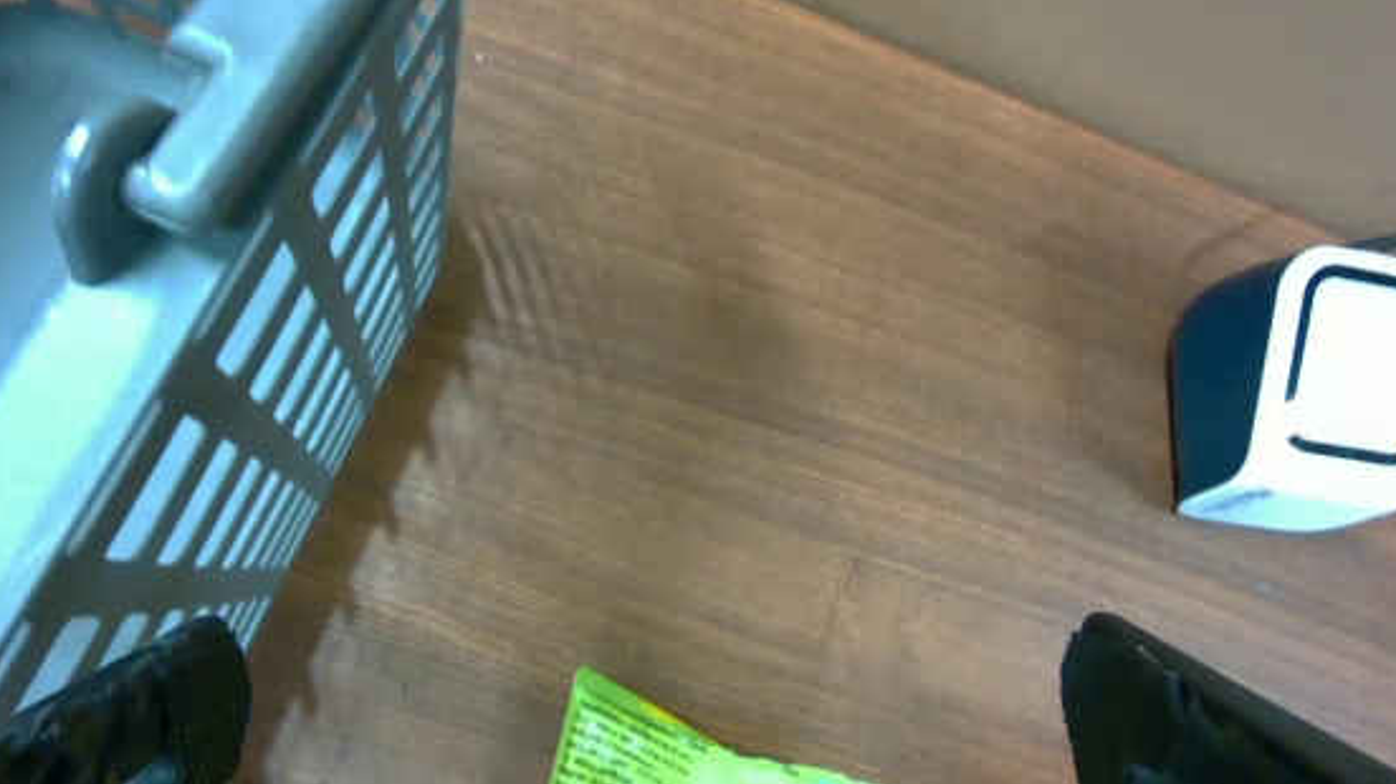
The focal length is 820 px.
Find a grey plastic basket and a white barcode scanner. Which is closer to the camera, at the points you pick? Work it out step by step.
Grey plastic basket: at (147, 120), depth ~ 11.6 cm
White barcode scanner: at (1311, 340), depth ~ 35.7 cm
Depths: 11.6 < 35.7
Answer: grey plastic basket
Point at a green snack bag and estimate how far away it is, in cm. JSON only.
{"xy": [643, 772], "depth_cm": 30.9}
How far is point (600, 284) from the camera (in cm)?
39.6
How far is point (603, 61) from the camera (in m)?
0.43
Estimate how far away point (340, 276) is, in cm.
20.0
